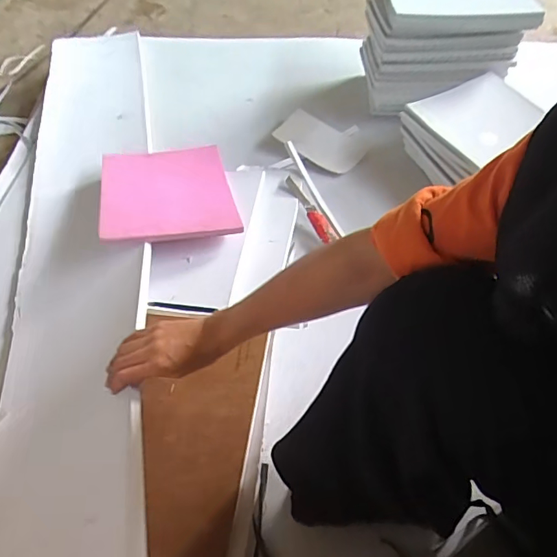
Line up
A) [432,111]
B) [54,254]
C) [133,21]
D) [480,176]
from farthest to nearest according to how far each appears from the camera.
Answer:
[133,21]
[432,111]
[54,254]
[480,176]

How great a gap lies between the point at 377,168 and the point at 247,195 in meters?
0.271

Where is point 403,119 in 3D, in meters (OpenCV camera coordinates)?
(0.244, -0.310, 0.929)

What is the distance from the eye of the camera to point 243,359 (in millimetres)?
654

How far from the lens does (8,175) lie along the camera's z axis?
94.2 cm

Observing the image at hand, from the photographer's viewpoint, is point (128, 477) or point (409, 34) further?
point (409, 34)

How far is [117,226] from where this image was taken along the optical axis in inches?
28.79

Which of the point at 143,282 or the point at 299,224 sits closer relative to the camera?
the point at 143,282

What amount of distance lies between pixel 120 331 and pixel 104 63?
2.504 feet

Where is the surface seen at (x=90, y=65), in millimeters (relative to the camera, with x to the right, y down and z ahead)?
(-453, -514, 1168)

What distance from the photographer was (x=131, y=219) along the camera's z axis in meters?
0.738

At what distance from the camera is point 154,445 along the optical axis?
0.579 m

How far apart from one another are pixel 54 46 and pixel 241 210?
0.679m

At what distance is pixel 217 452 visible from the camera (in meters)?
0.585

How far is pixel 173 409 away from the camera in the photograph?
24.04 inches

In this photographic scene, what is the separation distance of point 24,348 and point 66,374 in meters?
0.067

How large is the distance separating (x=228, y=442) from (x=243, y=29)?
1.497m

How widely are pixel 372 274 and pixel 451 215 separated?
92mm

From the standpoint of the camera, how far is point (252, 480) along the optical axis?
23.29 inches

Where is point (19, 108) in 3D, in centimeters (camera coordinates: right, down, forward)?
(-66.0, -43.3, 123.8)

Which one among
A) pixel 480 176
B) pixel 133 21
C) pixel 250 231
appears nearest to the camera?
pixel 480 176

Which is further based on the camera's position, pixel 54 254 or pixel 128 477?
pixel 54 254

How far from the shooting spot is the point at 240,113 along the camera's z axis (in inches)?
45.56
